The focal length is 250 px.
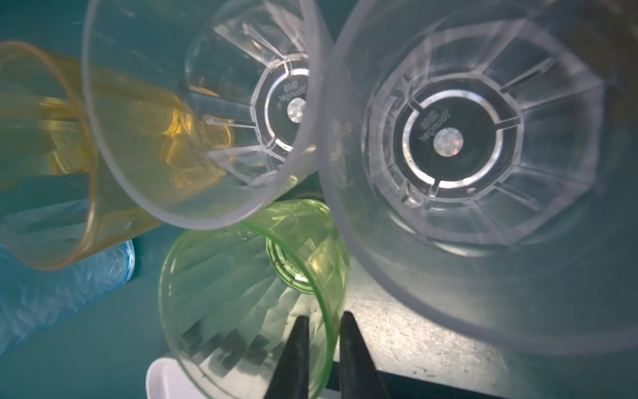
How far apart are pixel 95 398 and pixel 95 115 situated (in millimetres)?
336

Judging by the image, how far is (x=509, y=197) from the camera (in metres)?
0.125

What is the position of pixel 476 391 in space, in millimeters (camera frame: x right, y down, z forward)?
(87, 100, 148)

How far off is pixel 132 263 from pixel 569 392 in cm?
30.0

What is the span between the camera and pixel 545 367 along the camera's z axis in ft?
0.444

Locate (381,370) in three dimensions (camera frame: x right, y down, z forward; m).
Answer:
(0.039, 0.099, 0.165)

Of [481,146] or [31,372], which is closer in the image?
[481,146]

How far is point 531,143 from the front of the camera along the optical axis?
4.67 inches

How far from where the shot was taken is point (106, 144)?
0.080m

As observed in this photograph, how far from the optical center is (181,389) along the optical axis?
225mm

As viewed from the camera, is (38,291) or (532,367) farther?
(38,291)

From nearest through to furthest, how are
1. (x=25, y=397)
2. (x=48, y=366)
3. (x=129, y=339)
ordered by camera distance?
(x=129, y=339) → (x=48, y=366) → (x=25, y=397)

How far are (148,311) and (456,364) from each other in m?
0.240

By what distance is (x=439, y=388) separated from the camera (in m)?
0.155

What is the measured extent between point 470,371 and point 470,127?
0.412 feet

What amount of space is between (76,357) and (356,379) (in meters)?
0.355

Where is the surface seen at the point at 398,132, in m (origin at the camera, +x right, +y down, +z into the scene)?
(0.043, -0.034, 0.136)

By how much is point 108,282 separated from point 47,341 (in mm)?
175

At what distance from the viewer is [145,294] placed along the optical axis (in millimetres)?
226

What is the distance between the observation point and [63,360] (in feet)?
0.940

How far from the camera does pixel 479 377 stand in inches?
5.76

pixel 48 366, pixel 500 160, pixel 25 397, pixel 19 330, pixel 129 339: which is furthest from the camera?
pixel 25 397

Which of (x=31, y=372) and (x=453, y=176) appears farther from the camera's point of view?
(x=31, y=372)
